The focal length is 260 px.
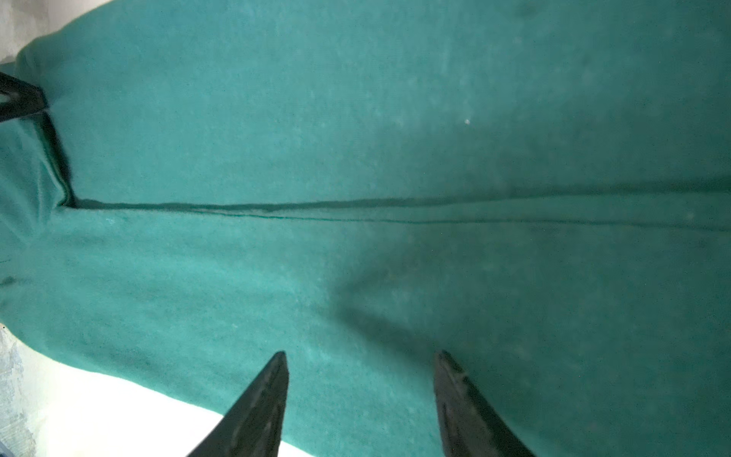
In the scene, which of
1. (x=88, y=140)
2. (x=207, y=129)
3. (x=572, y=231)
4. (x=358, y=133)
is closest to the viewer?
(x=572, y=231)

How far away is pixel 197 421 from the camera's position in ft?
0.545

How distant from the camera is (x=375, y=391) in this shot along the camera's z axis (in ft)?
0.381

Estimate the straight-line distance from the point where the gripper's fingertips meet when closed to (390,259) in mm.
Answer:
42

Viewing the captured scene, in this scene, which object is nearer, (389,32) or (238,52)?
(389,32)

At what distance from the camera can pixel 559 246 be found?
0.085 meters

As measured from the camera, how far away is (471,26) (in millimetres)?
89

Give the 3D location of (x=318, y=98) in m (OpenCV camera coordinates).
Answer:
(-0.019, -0.052, 0.113)

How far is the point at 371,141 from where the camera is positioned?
106mm

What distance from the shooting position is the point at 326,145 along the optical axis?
0.113 metres

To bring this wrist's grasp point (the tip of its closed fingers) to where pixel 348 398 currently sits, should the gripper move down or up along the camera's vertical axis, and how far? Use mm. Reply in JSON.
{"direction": "down", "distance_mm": 27}

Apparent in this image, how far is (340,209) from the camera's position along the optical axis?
114mm

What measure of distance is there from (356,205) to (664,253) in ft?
0.326

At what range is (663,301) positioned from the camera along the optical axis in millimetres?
76

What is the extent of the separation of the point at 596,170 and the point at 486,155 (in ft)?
0.104

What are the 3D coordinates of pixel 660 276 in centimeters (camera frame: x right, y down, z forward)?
(8.9, 1.4, 7.6)

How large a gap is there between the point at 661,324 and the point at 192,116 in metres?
0.212

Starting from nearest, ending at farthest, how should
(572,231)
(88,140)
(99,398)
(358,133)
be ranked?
1. (572,231)
2. (358,133)
3. (88,140)
4. (99,398)

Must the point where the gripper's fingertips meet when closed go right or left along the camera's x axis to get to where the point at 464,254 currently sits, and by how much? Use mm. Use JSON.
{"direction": "right", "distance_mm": 40}

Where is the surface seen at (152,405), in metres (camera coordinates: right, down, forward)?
(-0.151, 0.122, 0.185)

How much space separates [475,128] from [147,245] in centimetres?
19.2

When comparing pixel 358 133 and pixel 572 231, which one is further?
pixel 358 133

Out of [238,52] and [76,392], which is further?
[76,392]

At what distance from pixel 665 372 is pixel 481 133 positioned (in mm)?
89

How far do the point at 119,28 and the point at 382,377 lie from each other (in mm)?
241

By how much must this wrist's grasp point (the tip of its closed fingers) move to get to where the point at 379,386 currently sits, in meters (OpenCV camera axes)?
(0.009, 0.017, 0.021)

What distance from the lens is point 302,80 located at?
0.115m
